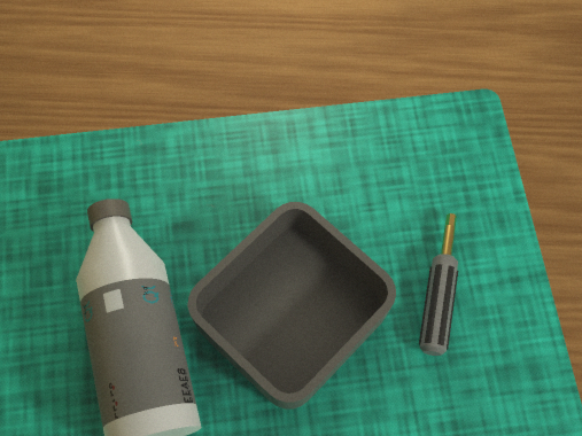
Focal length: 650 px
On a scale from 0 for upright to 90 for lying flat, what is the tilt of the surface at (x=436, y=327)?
83 degrees
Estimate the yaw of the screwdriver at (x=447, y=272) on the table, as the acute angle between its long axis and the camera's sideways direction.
78 degrees
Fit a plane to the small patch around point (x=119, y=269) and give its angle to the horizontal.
9 degrees
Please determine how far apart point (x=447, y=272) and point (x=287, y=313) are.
12.1 centimeters
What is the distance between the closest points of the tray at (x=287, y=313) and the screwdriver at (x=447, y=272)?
2.5 centimeters
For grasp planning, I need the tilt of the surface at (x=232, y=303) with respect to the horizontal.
0 degrees
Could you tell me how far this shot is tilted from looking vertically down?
24 degrees
